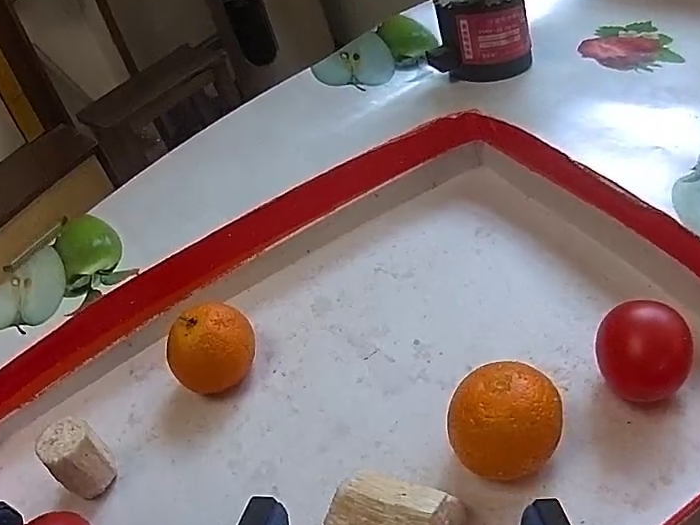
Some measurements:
1. If the wrist turned the camera toward the small orange citrus fruit at column 503, row 422, would it be turning left or right?
1: right
2: left
1: right
2. Which side of the image has the red-rimmed tray at column 459, row 246 in it, right or left?
1: right
2: left
1: right
